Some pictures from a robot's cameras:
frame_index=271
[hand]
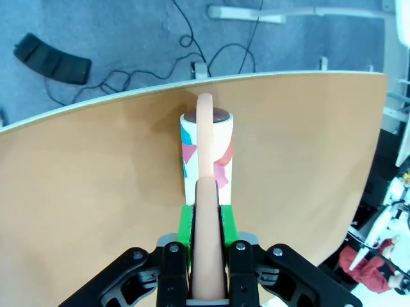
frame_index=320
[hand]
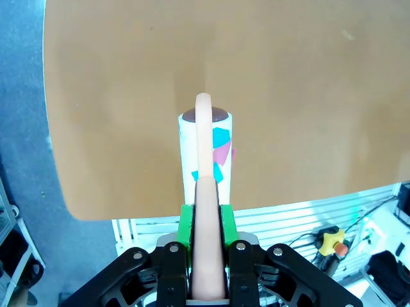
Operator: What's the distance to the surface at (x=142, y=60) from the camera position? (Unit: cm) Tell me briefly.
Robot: Close to 33.3cm.
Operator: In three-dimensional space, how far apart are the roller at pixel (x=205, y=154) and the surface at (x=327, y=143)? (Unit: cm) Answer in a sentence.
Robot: My estimate is 39.4cm.
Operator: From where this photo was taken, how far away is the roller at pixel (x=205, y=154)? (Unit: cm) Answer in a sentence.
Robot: I'd estimate 15.7cm.
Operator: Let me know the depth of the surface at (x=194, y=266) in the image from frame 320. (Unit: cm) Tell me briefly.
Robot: Close to 10.3cm.
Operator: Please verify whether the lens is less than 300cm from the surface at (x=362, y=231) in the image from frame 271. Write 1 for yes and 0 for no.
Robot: 1
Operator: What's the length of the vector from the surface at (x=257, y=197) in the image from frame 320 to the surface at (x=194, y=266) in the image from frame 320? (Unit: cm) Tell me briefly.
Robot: Roughly 37.7cm.
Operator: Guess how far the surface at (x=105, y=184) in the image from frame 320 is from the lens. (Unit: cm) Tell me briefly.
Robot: 39.0cm or so.
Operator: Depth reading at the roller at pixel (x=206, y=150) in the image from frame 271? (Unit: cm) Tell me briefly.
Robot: About 15.5cm from the camera.
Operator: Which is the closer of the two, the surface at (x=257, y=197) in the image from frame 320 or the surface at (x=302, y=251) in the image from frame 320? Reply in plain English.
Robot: Should be the surface at (x=257, y=197) in the image from frame 320.
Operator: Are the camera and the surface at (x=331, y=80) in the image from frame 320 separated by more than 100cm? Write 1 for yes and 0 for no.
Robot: 0
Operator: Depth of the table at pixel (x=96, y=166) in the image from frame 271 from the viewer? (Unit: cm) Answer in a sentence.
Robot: The depth is 18.4cm.
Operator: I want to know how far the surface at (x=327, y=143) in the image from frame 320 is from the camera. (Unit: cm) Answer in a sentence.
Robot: The camera is 44.9cm from the surface at (x=327, y=143) in the image from frame 320.
